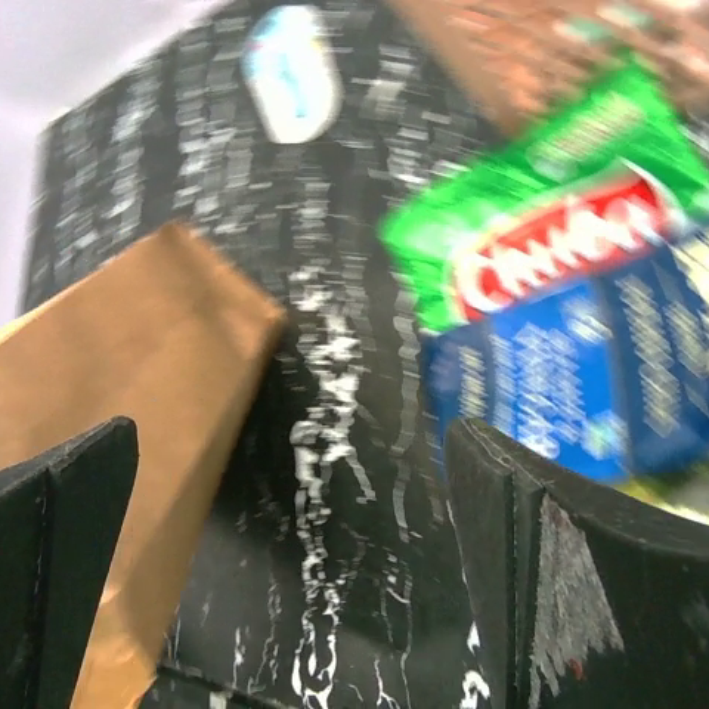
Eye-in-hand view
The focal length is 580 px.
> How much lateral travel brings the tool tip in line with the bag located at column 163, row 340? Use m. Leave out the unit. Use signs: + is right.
-0.096
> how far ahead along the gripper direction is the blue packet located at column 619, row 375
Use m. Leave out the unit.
0.090
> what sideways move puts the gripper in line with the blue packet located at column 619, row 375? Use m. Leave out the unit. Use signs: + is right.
0.155
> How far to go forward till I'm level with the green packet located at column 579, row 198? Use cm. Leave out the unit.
20.4
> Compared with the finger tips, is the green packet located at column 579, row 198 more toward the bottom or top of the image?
top
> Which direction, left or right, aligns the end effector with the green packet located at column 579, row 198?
right
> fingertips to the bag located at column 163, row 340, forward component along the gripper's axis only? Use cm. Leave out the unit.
17.7
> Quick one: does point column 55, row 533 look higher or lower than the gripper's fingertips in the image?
lower
